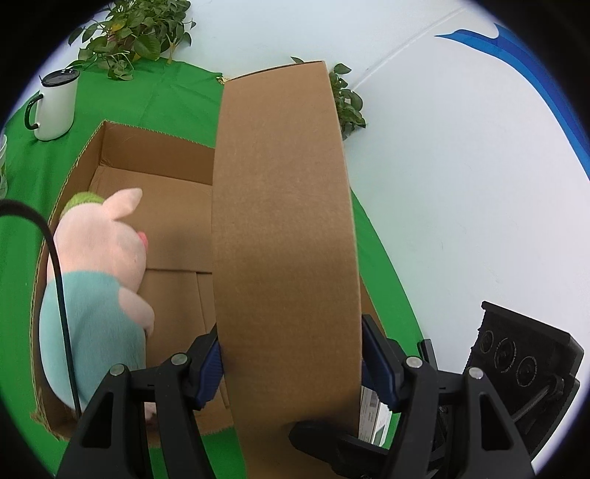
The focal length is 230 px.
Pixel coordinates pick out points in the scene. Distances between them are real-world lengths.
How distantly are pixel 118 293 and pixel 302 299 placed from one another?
0.424 ft

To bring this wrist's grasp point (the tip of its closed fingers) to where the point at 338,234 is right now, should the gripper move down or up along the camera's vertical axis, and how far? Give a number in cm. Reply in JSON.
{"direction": "up", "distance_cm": 4.2}

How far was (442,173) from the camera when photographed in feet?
2.109

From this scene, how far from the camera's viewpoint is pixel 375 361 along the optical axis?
0.082 m

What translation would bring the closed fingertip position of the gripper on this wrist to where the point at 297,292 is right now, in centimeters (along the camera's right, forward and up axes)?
(0.1, -4.3, 2.0)

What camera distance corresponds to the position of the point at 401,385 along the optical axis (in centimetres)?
6.5

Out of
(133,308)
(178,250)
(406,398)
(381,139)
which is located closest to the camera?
(406,398)

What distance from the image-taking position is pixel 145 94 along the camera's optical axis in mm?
372

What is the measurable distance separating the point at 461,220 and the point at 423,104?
0.498m

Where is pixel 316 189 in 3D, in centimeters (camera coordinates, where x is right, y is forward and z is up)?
(0.8, 8.8, 2.6)

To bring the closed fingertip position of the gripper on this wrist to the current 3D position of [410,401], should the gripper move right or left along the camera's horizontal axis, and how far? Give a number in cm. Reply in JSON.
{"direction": "right", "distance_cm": 3.6}

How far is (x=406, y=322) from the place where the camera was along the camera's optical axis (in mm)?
638

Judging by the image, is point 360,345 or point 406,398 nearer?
point 406,398

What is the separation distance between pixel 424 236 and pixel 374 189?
0.285 m

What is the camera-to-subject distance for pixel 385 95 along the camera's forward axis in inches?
30.95

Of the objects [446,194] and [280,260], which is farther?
[446,194]

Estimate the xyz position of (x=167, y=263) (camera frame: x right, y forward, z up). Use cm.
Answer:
(-15.8, 25.1, -1.1)

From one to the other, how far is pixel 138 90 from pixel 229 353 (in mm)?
659

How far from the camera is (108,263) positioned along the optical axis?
12.3 cm

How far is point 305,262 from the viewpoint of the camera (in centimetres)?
8.8

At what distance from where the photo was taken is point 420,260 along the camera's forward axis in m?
0.712

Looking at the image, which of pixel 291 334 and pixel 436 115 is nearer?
pixel 291 334

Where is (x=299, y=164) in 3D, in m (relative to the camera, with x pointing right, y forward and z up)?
(0.002, 0.089, 0.037)

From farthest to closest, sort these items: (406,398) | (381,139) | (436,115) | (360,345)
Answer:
(381,139), (436,115), (360,345), (406,398)

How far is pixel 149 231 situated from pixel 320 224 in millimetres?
259

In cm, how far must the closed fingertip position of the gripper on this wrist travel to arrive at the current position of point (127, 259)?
13.1

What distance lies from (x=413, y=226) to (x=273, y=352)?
0.790 meters
